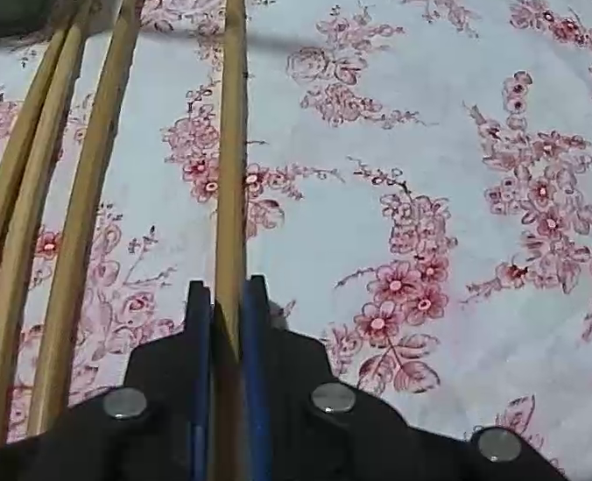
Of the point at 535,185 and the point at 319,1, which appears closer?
the point at 535,185

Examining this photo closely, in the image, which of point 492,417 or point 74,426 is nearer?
point 74,426

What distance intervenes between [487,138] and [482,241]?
0.134 feet

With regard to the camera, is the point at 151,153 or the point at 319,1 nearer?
the point at 151,153

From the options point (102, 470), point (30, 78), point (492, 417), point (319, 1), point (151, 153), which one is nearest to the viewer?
point (102, 470)

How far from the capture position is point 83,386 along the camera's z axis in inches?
4.82

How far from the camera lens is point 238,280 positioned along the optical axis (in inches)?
5.40

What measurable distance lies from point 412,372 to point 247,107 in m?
0.101

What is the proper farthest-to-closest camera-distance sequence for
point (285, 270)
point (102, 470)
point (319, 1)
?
point (319, 1), point (285, 270), point (102, 470)

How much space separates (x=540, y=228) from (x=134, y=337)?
0.117m

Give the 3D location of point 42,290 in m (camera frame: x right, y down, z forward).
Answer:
(-0.069, 0.015, 0.136)

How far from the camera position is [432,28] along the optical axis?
0.202 meters

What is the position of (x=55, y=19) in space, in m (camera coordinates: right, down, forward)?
(-0.105, -0.096, 0.205)

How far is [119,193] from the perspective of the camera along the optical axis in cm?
15.4

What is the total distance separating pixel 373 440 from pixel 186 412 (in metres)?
0.029

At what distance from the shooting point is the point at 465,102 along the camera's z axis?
0.584ft

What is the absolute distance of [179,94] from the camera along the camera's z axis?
179 millimetres

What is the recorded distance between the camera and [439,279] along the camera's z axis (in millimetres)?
141

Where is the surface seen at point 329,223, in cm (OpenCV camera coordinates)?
(0.9, -0.5, 15.0)

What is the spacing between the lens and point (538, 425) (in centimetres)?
11.8

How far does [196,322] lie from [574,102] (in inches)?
6.29

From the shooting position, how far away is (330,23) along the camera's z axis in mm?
203

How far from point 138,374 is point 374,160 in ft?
0.333
